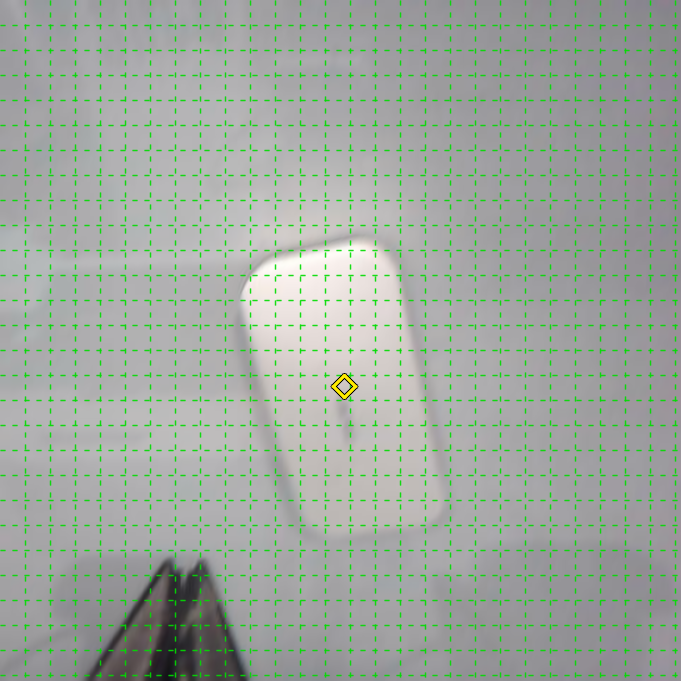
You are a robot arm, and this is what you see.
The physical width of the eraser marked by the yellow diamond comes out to 6 cm.
